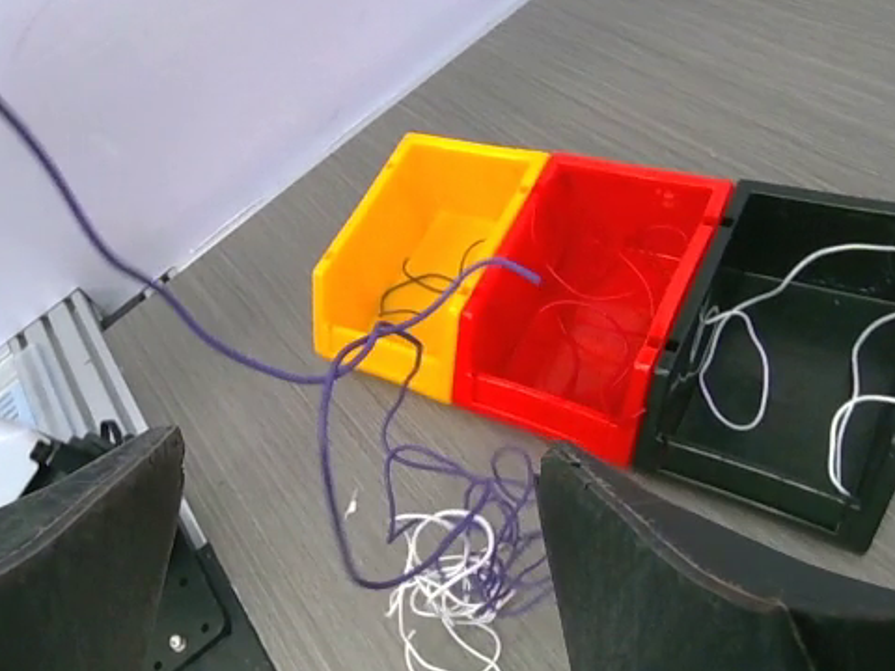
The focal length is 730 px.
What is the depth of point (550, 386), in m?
0.492
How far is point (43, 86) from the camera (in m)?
0.604
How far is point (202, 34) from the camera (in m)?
0.642
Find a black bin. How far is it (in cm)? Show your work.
Pixel: (726, 457)
Endpoints: (750, 502), (868, 200)
Span in pixels = √((868 − 750)² + (502 − 200)²) = 324 px
Physical span ≈ 17.8 cm
Distance from the camera = focal length × physical span / span in pixels = 730 × 17.8 / 324 = 40.1 cm
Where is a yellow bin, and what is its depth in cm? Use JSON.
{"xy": [439, 207], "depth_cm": 59.3}
